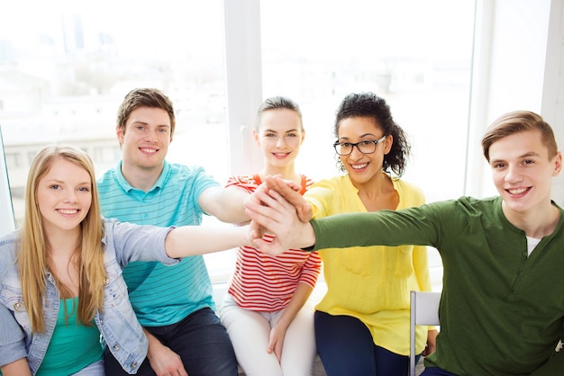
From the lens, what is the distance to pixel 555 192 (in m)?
2.23

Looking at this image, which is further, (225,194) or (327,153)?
(327,153)

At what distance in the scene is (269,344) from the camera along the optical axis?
1622mm

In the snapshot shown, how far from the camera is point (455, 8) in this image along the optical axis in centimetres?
236

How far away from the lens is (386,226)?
4.30ft

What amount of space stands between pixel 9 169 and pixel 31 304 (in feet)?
3.18

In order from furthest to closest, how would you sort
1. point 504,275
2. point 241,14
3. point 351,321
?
point 241,14 → point 351,321 → point 504,275

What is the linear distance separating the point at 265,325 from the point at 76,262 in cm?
70

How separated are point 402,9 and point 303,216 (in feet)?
4.96

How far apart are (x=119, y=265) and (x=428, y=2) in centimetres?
192

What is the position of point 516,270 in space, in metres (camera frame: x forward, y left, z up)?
(1.34, -0.68, -0.24)

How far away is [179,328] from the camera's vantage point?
1.67m

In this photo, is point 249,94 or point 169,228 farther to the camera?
point 249,94

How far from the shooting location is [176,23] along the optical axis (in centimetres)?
208

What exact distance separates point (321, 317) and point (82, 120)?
136 centimetres

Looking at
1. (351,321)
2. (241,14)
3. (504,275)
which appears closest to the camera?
(504,275)

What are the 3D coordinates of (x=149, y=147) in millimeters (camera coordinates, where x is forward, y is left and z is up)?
(1648, 473, 146)

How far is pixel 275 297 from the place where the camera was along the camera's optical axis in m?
1.78

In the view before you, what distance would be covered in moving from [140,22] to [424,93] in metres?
1.44

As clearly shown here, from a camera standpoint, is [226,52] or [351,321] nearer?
[351,321]

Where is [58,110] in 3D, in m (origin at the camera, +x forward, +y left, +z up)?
(2.05, 0.99, 0.35)

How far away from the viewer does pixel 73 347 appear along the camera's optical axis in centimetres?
145

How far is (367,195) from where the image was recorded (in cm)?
172
